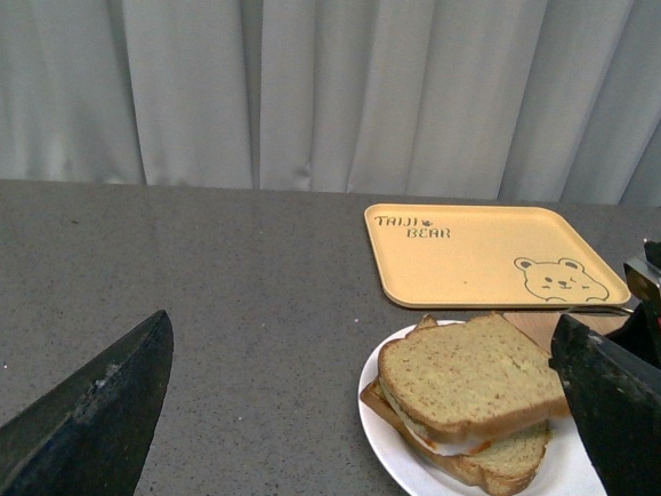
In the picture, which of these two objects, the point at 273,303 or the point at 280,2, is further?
the point at 280,2

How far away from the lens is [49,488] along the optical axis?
0.199ft

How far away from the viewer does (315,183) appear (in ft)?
2.444

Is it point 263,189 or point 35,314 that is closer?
point 35,314

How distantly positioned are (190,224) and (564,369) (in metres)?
0.603

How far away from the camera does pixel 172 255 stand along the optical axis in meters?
0.578

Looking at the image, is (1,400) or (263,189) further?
(263,189)

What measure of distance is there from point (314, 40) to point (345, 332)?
397mm

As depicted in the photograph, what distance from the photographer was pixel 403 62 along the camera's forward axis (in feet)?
2.056

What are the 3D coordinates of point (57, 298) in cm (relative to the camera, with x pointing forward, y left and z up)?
(49.6, 30.3, -5.7)

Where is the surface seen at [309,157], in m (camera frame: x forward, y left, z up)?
(0.719, 0.033, 0.143)

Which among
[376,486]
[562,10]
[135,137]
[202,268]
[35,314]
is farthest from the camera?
[135,137]

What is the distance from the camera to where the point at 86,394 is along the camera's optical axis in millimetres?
70

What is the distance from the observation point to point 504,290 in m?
0.563

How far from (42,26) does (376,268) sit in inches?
21.20

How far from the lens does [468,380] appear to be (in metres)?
0.355

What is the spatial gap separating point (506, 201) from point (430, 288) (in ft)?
0.985

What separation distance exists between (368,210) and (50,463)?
646mm

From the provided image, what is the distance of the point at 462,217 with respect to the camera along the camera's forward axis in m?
0.710

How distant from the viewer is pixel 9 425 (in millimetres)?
65

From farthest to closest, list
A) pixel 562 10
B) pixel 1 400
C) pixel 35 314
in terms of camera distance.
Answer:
pixel 562 10 > pixel 35 314 > pixel 1 400

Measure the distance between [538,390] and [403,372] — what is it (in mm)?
113

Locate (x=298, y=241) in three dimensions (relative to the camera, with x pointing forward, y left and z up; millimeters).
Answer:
(628, 44, 9)
